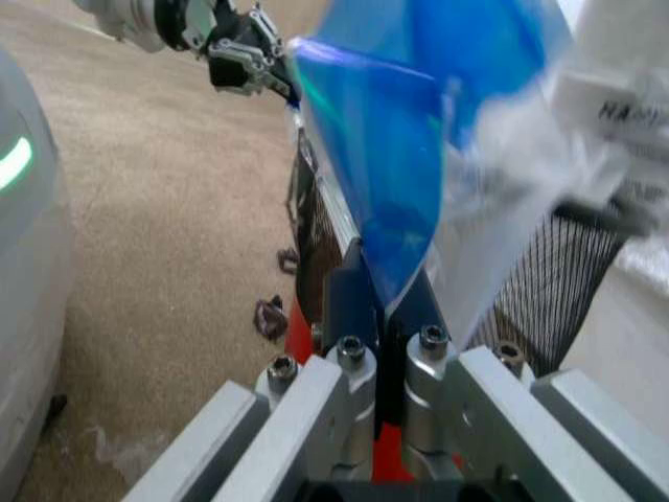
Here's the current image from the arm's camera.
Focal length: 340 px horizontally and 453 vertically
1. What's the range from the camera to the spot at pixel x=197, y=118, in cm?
113.0 centimetres
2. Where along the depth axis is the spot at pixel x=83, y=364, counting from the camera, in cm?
35.8 centimetres
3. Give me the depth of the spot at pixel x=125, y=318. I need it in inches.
16.5 inches
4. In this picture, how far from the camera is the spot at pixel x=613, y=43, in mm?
400 millimetres
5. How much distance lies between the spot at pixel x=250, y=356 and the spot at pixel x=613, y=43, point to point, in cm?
52.0 centimetres
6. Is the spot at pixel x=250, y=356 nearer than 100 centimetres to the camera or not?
yep
